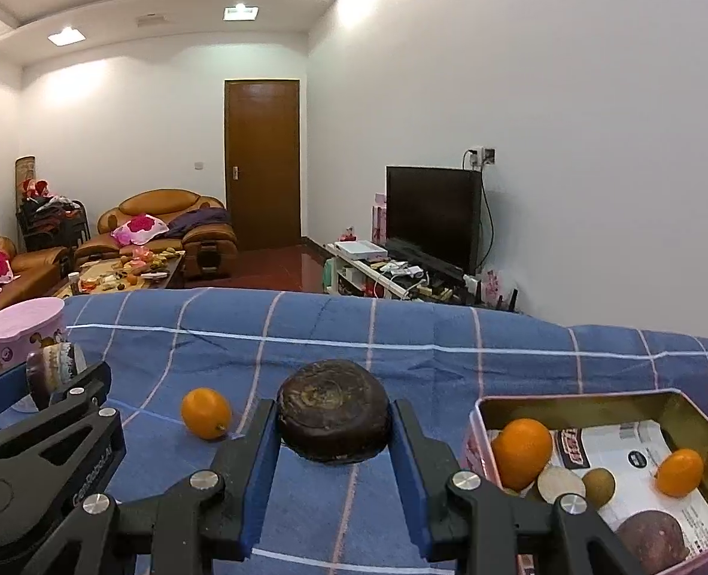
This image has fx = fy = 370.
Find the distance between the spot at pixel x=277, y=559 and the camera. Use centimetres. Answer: 14.7
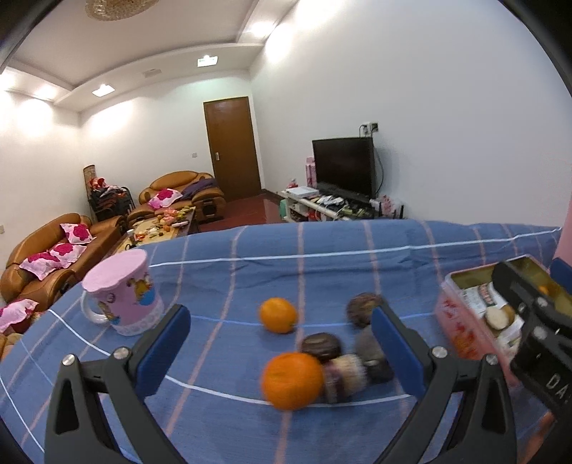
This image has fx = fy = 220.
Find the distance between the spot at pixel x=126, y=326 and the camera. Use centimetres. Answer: 20.8
